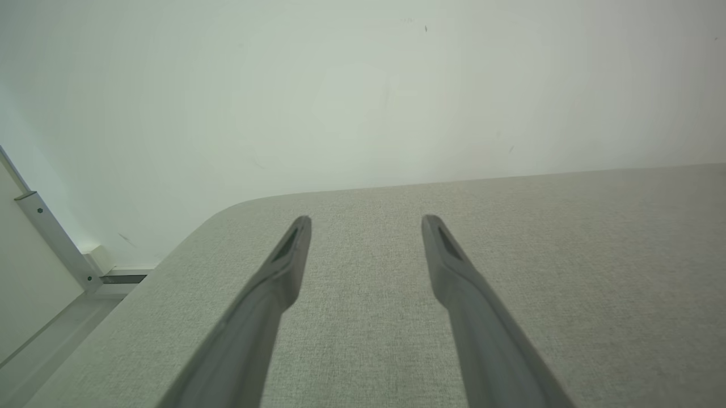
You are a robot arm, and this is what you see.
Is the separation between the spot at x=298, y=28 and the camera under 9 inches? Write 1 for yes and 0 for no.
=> 0
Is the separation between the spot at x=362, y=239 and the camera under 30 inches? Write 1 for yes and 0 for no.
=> 1
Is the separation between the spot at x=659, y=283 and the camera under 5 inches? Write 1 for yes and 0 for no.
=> 0
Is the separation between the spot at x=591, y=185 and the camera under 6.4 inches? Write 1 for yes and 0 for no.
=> 0
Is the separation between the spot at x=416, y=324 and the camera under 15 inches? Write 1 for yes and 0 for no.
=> 1
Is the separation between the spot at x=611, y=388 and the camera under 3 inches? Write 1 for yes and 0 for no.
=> 0
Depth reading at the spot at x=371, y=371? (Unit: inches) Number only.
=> 8.0
